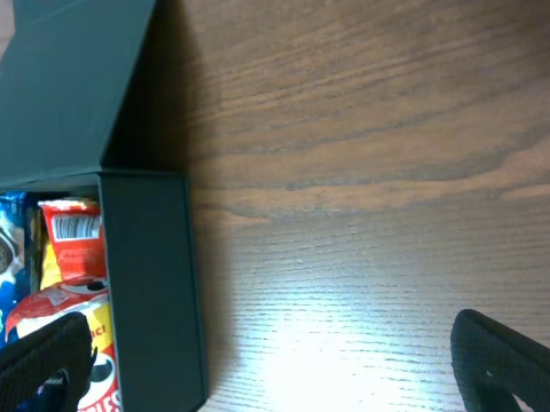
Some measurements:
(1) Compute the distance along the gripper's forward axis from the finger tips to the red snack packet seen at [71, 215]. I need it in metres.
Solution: 0.180 m
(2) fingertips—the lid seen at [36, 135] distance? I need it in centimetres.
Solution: 25.1 cm
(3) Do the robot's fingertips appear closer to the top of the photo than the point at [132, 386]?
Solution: yes
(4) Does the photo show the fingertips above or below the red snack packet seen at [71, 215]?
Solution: below
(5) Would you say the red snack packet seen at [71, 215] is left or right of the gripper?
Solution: left
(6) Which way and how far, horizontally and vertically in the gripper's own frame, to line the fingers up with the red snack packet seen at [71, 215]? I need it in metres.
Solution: 0.149 m left, 0.054 m down
